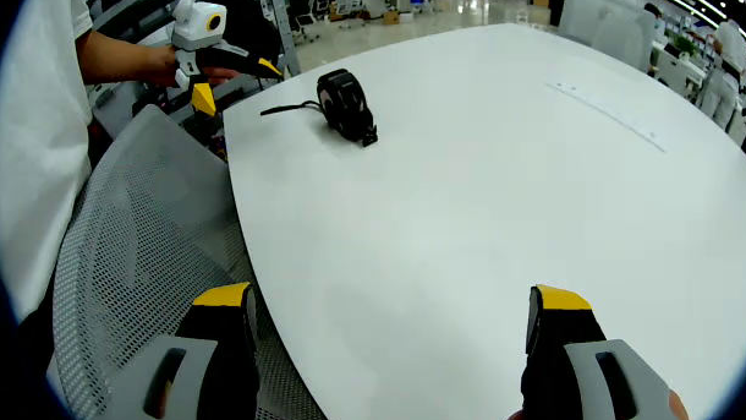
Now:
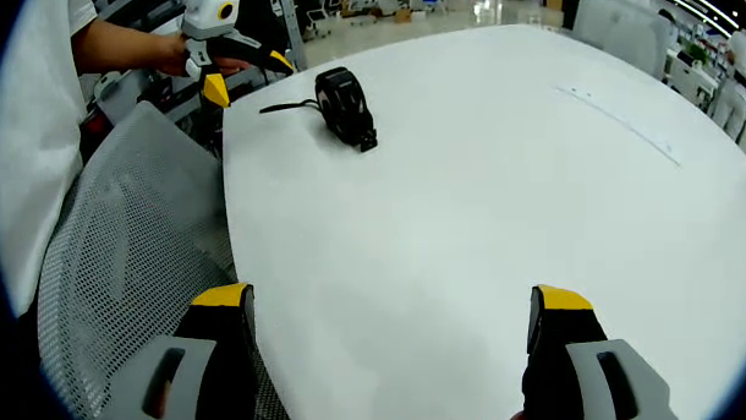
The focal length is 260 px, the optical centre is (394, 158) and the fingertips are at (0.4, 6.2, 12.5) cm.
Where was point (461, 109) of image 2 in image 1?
[456, 105]
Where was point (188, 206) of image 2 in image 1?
[198, 204]
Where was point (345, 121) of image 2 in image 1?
[346, 120]
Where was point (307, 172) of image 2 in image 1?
[309, 171]
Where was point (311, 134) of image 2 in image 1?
[313, 133]
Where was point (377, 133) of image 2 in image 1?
[377, 130]
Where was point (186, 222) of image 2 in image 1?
[197, 219]
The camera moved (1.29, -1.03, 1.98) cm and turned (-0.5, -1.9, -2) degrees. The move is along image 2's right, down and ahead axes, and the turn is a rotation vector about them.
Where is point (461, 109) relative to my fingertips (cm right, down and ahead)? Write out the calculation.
Match in image 1: (456, 105)
Lens distortion: small
Corrected for the turn = (456, 105) rotated by (0.5, 1.9, 2) degrees = (467, 105)
Disparity in x = 467 − 461 = 6 px, too small to triangulate
Depth by eye ≈ 34.1 cm
Right of the camera ≈ 9.2 cm
Down from the camera ≈ -6.6 cm
From the fingertips = (right, down, depth) − fingertips = (9.2, -6.6, 34.1) − (0.4, 6.2, 12.5) = (8.8, -12.8, 21.6) cm
Would closing now pinch that exact spot? no
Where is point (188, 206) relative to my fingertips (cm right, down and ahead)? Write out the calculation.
Match in image 1: (198, 204)
Lens distortion: too large to triangulate
Depth by eye ≈ 23.3 cm
Right of the camera ≈ -24.3 cm
Down from the camera ≈ 5.7 cm
From the fingertips = (right, down, depth) − fingertips = (-24.3, 5.7, 23.3) − (0.4, 6.2, 12.5) = (-24.7, -0.5, 10.8) cm
Would closing now pinch that exact spot? no
